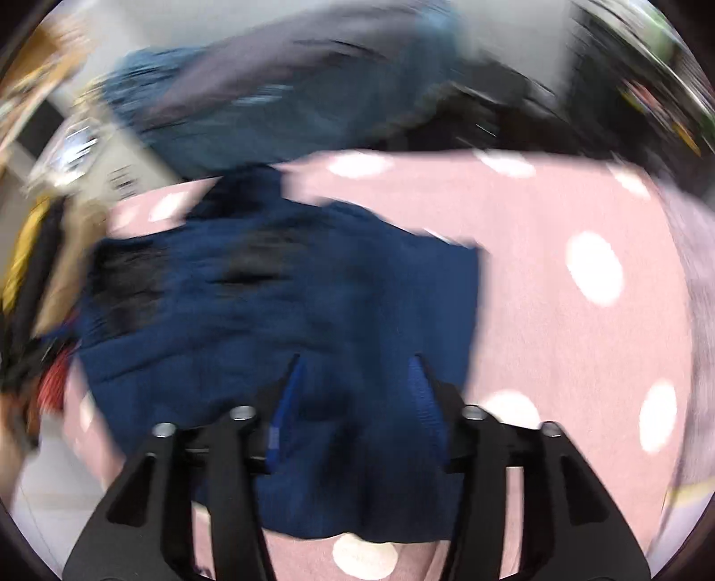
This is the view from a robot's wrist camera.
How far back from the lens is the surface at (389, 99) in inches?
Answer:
Roughly 25.5 in.
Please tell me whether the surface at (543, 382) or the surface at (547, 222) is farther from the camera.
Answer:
The surface at (547, 222).
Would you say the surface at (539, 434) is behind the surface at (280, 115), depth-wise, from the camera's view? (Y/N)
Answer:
N.
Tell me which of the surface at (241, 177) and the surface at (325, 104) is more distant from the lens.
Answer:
The surface at (325, 104).
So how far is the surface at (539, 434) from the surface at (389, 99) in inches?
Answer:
Roughly 32.5 in.
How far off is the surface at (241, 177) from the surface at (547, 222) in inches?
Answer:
Roughly 14.8 in.
